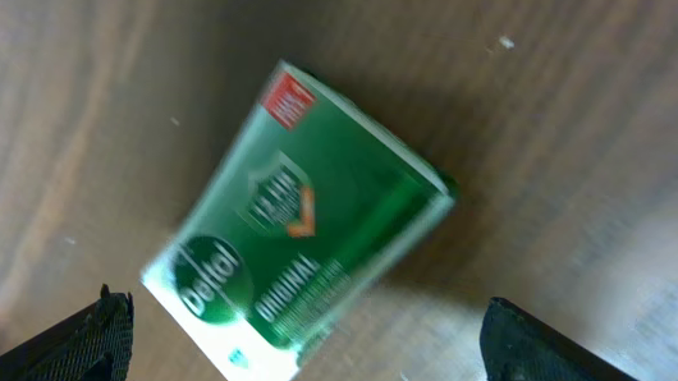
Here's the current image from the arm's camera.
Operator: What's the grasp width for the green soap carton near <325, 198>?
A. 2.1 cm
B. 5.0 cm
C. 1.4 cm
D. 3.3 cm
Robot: B
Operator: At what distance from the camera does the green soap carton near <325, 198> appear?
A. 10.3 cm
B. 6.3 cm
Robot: A
